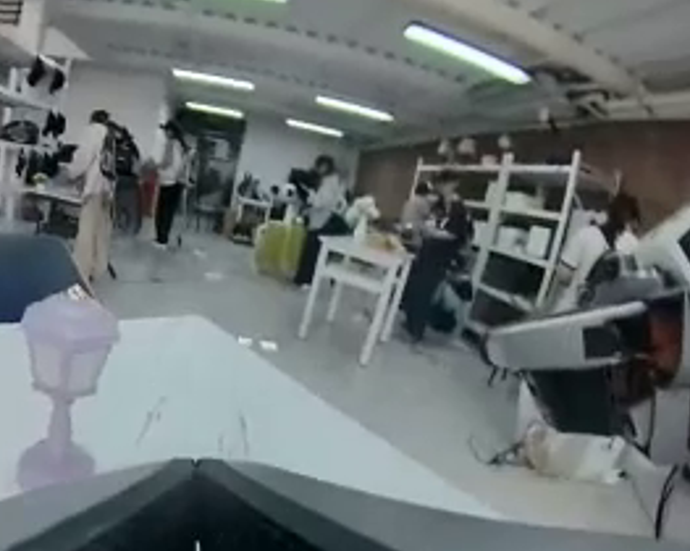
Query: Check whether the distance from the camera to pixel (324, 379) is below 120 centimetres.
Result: No
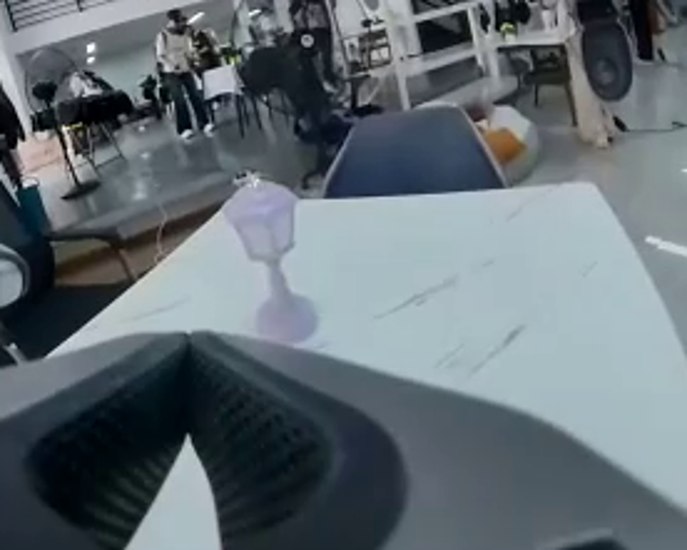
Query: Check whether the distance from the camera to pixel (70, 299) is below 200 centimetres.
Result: Yes
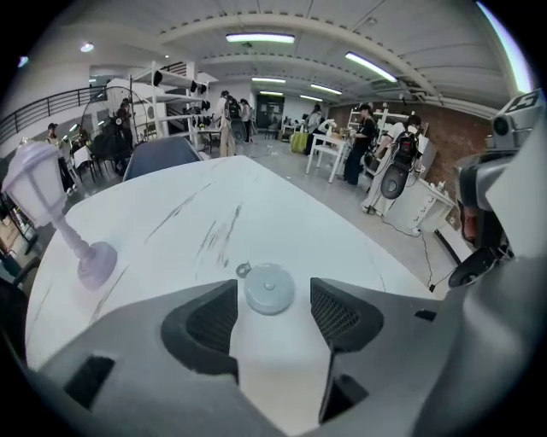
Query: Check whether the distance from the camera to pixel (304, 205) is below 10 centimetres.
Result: No
